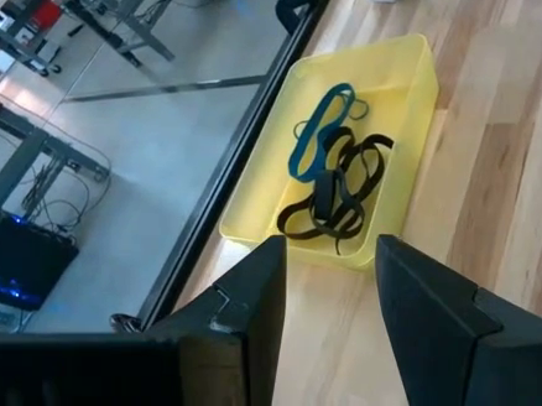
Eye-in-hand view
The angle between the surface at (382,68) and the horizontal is 84 deg.
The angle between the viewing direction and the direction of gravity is 48 deg.
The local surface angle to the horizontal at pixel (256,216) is 80 deg.
